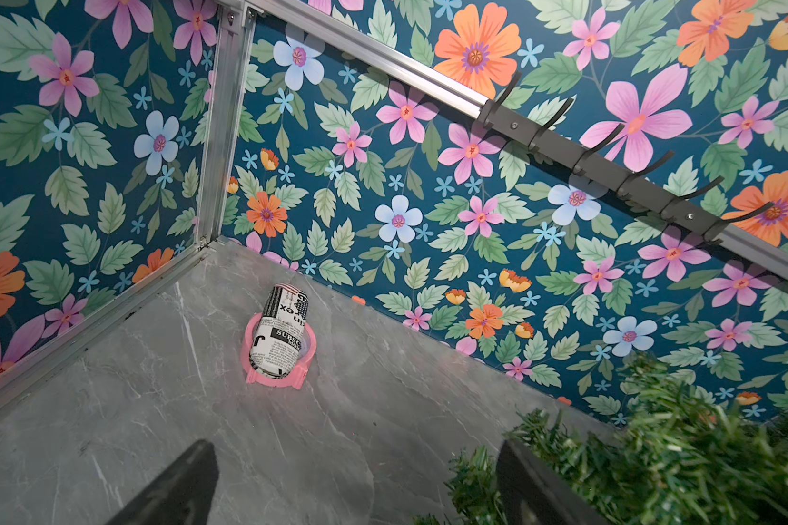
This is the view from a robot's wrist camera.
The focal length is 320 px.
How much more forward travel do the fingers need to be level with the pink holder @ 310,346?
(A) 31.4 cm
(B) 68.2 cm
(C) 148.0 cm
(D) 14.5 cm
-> A
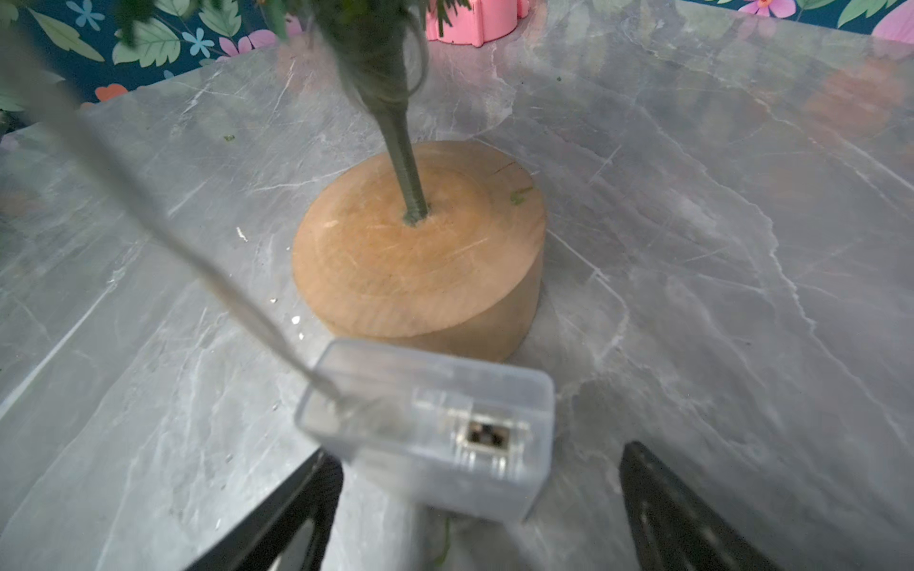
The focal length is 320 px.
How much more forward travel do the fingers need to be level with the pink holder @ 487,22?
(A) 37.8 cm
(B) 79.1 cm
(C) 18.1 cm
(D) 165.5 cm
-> A
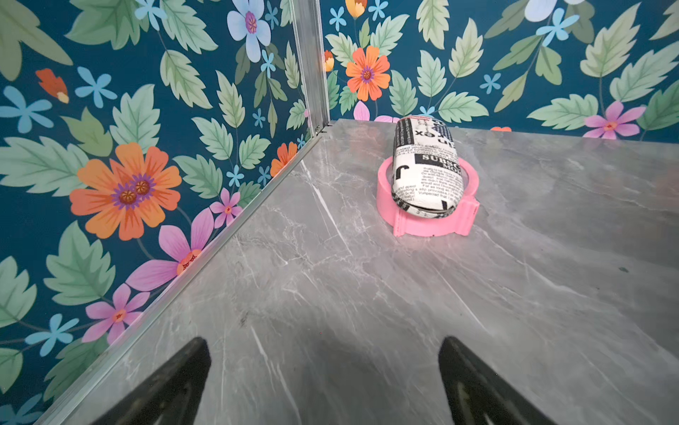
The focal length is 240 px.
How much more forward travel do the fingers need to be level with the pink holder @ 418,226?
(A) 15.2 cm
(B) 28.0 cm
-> A
